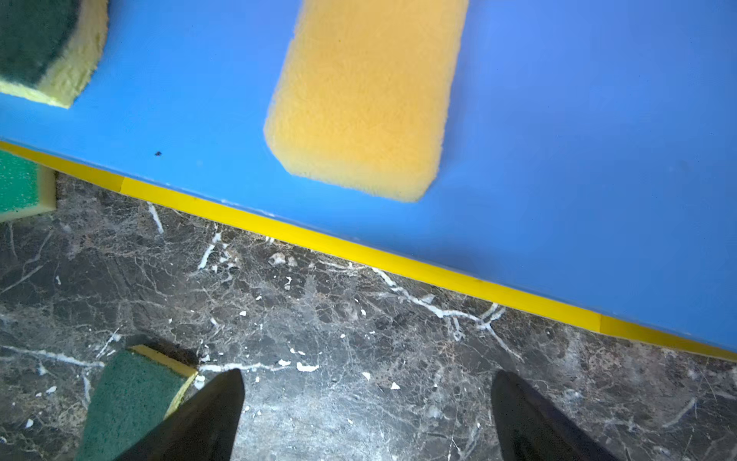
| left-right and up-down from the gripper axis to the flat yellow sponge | left: 0.0 inches, then up: 3.4 inches |
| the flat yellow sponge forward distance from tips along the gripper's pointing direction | 2.3 inches |
